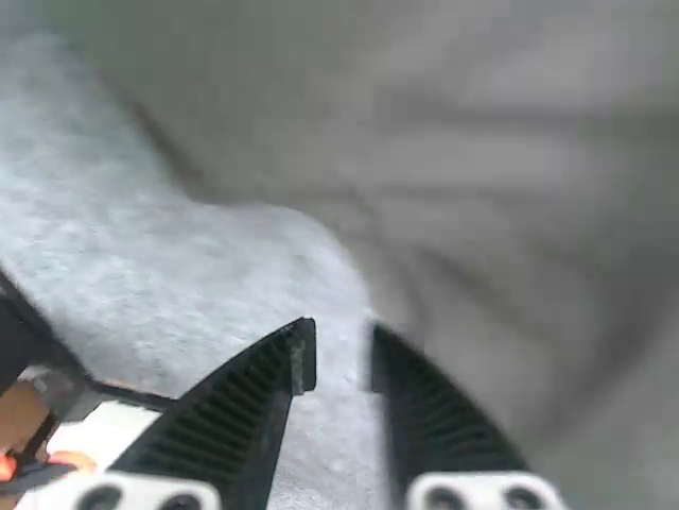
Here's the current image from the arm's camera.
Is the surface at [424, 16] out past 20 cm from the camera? no
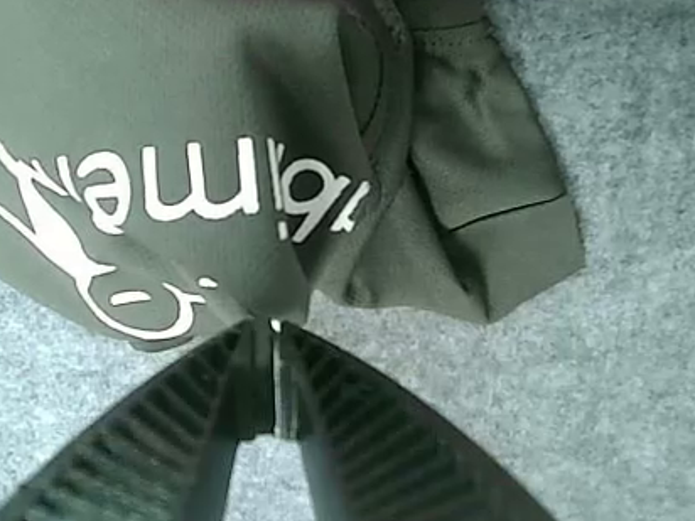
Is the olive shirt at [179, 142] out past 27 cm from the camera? no
